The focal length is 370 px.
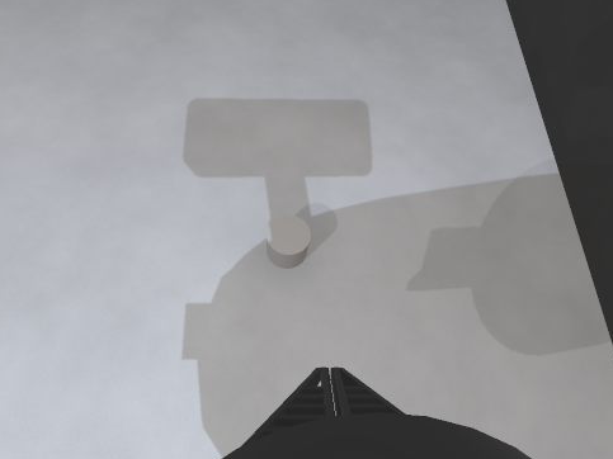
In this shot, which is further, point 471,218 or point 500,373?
point 471,218

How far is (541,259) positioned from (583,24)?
1.055 ft

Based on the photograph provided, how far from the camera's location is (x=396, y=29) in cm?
33.6

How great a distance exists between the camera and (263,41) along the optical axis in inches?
12.24

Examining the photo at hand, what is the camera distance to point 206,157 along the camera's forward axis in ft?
0.82

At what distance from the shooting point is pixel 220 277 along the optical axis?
215 mm

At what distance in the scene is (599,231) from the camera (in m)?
0.35

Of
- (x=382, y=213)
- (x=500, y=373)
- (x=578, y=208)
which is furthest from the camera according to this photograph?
(x=578, y=208)

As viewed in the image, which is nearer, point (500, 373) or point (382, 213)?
point (500, 373)

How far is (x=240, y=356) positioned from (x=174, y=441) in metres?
0.05

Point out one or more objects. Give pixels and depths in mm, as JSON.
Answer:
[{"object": "cap", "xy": [287, 241], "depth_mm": 206}]

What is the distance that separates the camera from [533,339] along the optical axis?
0.706ft

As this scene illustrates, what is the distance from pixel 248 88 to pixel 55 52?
14.5 cm

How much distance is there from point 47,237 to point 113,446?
0.12 metres

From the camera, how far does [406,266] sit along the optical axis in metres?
0.23

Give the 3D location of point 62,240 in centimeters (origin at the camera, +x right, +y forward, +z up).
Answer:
(-13.9, 21.6, -0.6)

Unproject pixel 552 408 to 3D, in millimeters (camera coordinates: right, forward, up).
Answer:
(133, 198, -97)

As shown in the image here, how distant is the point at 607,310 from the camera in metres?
0.33
